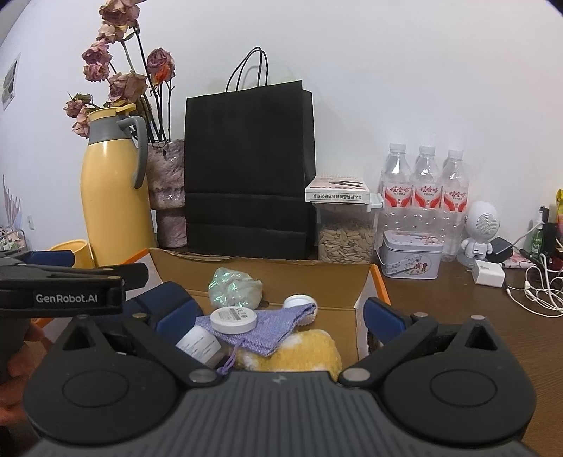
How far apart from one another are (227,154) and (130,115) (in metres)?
0.216

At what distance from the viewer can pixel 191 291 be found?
37.5cm

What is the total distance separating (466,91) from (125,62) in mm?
894

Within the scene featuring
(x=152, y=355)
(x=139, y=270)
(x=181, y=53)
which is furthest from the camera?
(x=181, y=53)

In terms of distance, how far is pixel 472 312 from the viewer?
294mm

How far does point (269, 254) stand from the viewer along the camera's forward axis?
1.601 feet

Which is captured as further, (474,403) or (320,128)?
(320,128)

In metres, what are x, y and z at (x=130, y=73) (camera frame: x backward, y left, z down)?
(-0.378, 0.292, -0.315)

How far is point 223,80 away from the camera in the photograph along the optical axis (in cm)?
52.5

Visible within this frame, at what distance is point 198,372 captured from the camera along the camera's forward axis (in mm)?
57

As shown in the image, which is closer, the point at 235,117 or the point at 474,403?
the point at 474,403

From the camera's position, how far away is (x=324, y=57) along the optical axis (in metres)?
0.454

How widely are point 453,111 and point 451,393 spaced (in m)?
0.569

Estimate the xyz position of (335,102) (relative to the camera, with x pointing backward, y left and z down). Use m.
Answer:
(-0.481, -0.111, -0.271)

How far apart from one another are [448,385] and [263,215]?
442 millimetres

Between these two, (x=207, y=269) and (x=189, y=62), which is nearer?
(x=207, y=269)

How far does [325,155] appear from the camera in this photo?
1.713 ft

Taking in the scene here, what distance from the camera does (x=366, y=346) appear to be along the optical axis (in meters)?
0.236

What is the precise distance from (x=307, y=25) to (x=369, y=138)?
29.3 centimetres

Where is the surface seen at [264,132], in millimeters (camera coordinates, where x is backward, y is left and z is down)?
(-431, 28, -178)

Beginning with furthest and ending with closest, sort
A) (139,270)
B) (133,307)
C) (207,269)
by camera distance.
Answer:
(207,269)
(133,307)
(139,270)

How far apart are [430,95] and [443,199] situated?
8.57 inches

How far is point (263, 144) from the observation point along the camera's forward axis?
0.438m
